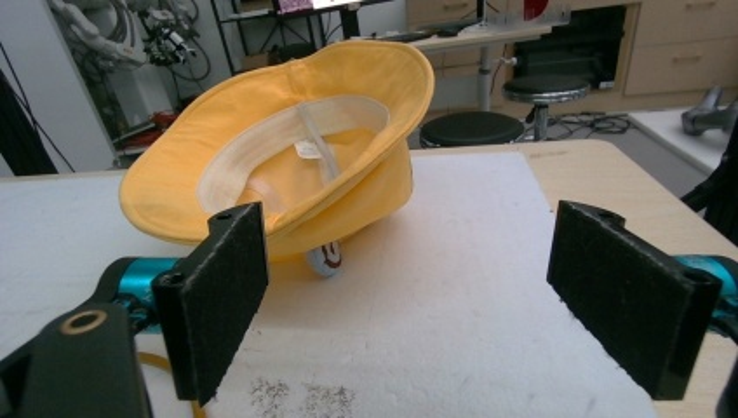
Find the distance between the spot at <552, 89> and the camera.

Approx. 1422 millimetres

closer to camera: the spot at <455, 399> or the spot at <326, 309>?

The spot at <455, 399>

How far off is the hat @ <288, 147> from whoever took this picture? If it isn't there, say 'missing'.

Approx. 331 millimetres

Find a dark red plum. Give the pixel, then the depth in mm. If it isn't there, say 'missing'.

missing

